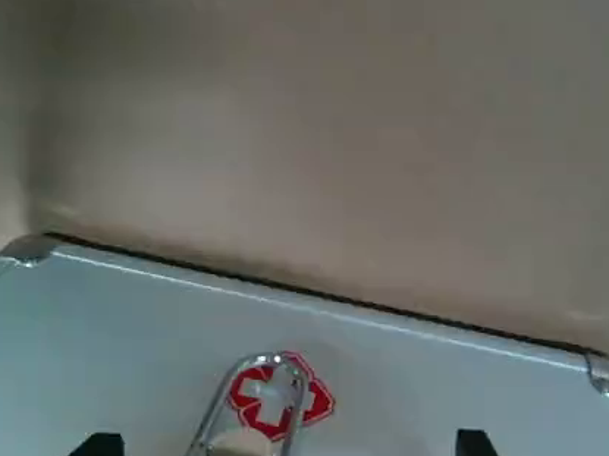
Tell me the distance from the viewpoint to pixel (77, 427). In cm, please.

around 15.9 cm

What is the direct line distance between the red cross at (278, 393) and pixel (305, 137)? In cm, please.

around 8.1 cm

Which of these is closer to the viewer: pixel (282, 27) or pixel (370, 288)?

pixel (282, 27)

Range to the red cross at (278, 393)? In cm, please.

around 16.9 cm

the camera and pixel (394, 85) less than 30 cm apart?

yes

